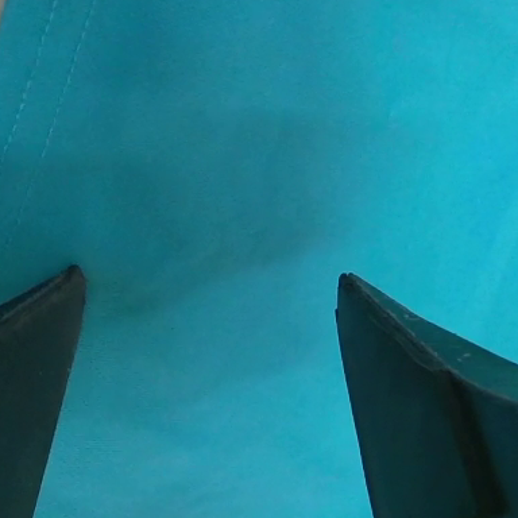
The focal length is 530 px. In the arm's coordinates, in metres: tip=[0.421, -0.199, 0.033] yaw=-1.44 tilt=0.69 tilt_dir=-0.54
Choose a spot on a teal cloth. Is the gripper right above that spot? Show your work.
Teal cloth: at (252, 96)
Spot straight below the gripper: (184, 260)
Offset right in the image ≈ 0.022 m
Offset up in the image ≈ 0.049 m
Image right, in the arm's axes = (cos(yaw), sin(yaw)) = (cos(-1.44), sin(-1.44)) = (0.130, -0.991)
Image up, in the arm's axes = (-sin(yaw), cos(yaw)) = (0.991, 0.130)
Move = offset right × image right + offset up × image up = 0.022 × (0.130, -0.991) + 0.049 × (0.991, 0.130) = (0.051, -0.015) m
Target = tip + move = (0.421, -0.199) + (0.051, -0.015) = (0.472, -0.214) m
Length of the move = √(0.051² + (-0.015)²) = 0.053 m
Lined up (within 0.02 m)? 0.053 ≥ 0.02, so no
